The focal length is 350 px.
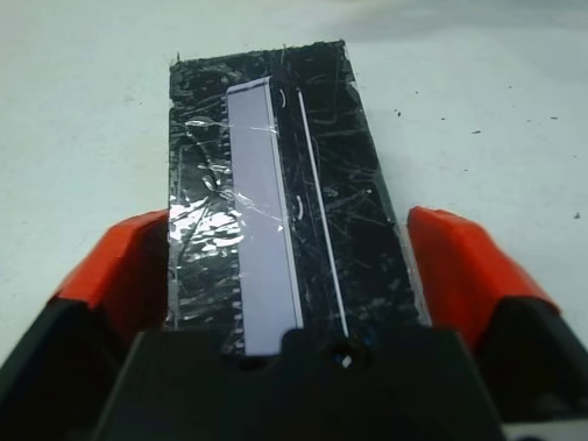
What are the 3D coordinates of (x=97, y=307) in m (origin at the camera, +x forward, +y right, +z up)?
(0.073, -0.041, -0.018)

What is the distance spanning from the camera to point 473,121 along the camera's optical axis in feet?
0.478

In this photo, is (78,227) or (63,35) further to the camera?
(63,35)

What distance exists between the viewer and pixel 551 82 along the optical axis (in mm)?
161

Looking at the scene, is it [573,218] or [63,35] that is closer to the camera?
[573,218]

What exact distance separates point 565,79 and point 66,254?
21.5 cm

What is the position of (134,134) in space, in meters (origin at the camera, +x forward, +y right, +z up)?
(0.142, -0.062, 0.033)

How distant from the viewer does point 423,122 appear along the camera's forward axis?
146 mm

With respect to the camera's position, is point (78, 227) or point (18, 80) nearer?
point (78, 227)

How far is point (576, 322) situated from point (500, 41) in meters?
0.144

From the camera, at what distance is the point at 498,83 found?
0.160 metres

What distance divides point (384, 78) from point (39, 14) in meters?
0.181

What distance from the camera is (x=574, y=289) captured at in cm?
10.4

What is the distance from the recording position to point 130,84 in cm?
15.8

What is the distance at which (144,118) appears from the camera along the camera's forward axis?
147 mm

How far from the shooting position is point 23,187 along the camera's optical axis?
0.126 meters

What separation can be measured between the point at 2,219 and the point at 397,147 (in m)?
0.142

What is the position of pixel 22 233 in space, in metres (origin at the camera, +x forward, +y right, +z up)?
(0.115, -0.089, -0.004)

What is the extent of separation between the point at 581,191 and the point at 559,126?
0.034 meters

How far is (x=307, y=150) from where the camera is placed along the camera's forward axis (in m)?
0.102

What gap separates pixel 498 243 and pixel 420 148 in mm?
46
